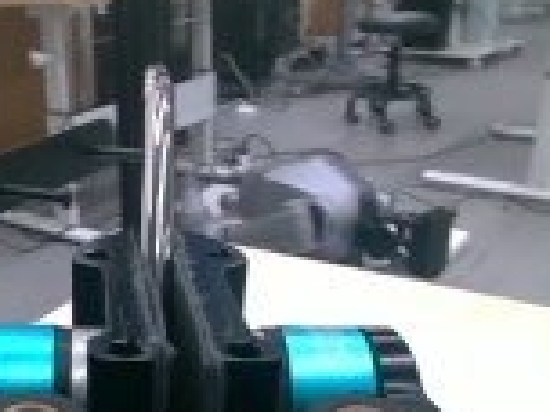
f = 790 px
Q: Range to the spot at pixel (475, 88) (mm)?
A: 4250
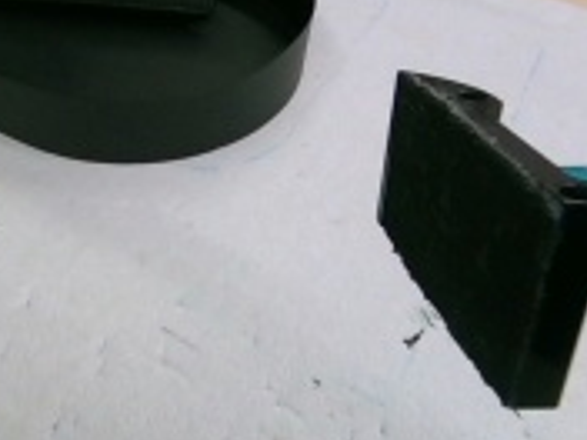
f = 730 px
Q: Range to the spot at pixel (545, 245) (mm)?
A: 82
